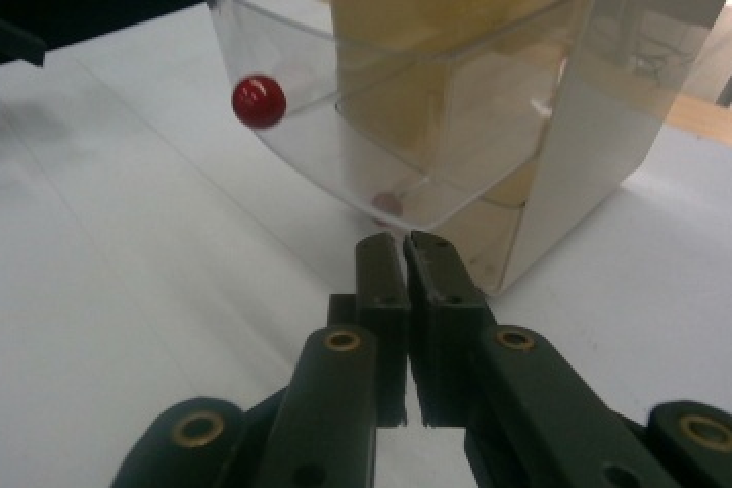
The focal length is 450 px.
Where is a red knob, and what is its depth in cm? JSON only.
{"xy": [258, 94], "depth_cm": 13.7}
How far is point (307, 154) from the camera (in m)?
0.154
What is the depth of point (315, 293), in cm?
26.0
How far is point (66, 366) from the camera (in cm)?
23.5
